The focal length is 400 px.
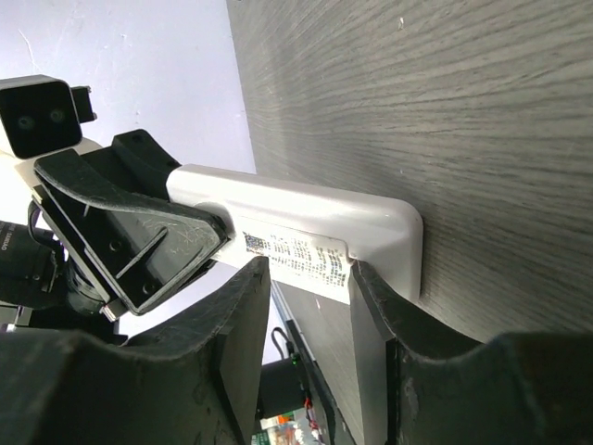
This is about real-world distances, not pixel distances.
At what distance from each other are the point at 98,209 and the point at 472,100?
19.7 cm

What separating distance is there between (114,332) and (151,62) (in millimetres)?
472

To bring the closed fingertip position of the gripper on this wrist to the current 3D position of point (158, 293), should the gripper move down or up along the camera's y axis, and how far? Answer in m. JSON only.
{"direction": "down", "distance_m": 0.019}

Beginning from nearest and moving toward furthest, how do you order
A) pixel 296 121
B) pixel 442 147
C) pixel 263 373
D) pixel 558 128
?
pixel 558 128, pixel 442 147, pixel 296 121, pixel 263 373

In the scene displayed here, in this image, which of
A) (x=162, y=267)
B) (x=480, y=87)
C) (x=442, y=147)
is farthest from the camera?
(x=162, y=267)

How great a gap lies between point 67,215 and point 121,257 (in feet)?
0.117

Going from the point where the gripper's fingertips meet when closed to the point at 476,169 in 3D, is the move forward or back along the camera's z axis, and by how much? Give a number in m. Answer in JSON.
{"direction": "back", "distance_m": 0.041}

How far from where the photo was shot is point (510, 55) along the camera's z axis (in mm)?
88

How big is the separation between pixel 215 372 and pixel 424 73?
105 millimetres

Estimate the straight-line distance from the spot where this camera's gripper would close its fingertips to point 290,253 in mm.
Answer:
20

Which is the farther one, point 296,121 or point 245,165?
point 245,165

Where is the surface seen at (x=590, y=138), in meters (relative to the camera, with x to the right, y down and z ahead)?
(0.056, -0.016, 0.073)

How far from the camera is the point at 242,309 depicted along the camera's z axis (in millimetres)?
97

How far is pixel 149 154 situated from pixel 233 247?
10.2 centimetres

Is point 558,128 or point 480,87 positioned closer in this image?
point 558,128

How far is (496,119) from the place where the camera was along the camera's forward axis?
0.097 meters

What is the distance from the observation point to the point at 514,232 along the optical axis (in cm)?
9.8

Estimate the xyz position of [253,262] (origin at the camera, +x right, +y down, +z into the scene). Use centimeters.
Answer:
(-1.5, 1.4, 14.0)

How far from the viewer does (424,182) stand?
5.41 inches

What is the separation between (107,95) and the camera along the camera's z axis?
25.41 inches

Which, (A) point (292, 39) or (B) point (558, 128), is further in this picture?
(A) point (292, 39)

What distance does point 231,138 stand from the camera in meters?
0.703

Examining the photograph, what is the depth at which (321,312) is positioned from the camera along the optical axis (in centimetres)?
37.2

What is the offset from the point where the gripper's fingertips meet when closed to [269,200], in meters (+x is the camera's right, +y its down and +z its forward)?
(-0.015, -0.026, 0.015)

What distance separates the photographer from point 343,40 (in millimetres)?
185

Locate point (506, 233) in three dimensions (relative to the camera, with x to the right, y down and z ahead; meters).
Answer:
(0.055, 0.003, 0.101)

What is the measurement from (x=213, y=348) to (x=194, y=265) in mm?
128
